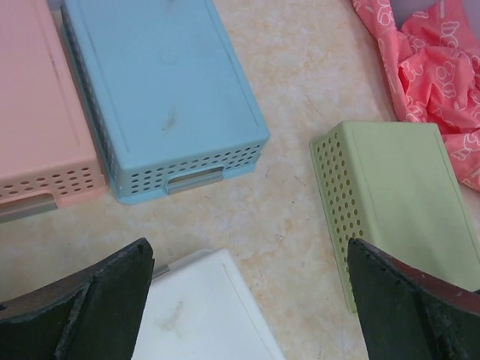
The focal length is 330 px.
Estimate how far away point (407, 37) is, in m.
0.666
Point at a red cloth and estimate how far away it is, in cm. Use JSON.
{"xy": [442, 84], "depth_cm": 60.5}
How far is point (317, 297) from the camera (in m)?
0.473
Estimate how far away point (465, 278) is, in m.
0.464
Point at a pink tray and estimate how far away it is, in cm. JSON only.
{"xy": [35, 157], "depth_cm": 33.0}
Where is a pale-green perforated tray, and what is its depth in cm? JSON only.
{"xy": [391, 193], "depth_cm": 46.5}
